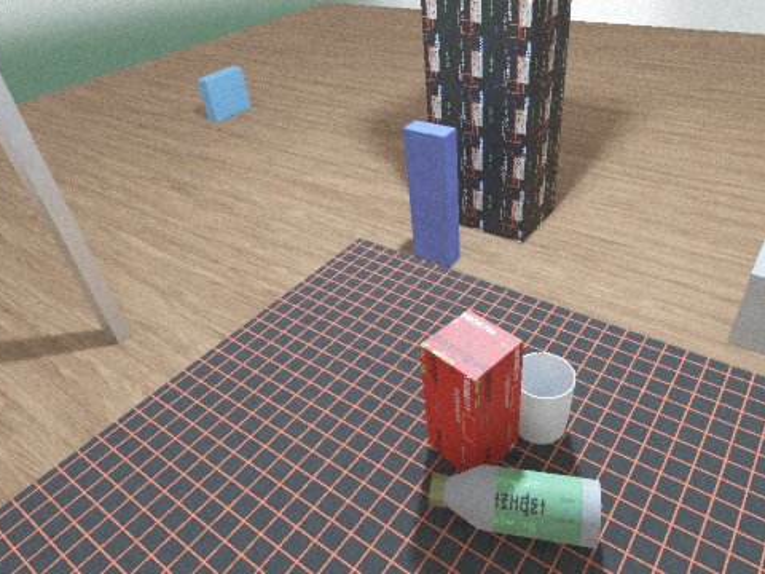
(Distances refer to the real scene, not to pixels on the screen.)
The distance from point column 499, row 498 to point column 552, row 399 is 112 millimeters.
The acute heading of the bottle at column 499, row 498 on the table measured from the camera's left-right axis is 15 degrees.
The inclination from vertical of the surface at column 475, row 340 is 90 degrees.
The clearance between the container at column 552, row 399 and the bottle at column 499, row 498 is 59 millimeters.
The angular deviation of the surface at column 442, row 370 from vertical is 1 degree.
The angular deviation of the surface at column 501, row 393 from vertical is 0 degrees.
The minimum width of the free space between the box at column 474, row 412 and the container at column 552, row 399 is 6 millimeters.
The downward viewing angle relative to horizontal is 37 degrees.
